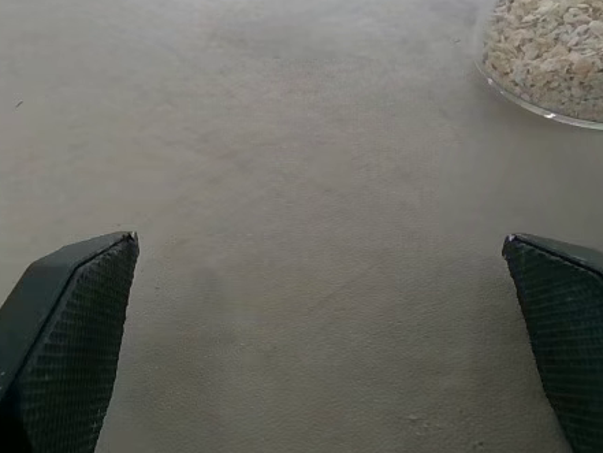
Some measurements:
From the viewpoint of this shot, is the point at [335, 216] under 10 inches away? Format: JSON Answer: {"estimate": true}
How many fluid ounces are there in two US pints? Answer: There are 32 US fluid ounces in two US pints.
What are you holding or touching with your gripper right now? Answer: Nothing; the gripper is empty
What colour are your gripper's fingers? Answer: Black
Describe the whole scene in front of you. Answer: My two open gripper fingers are at the lower left and right, above a plain greyish surface that is mostly empty. In the top right corner, partly out of view, is a clear round container filled with small pale beige and whitish chips or flakes.
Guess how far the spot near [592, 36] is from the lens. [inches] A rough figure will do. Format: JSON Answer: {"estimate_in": 5}
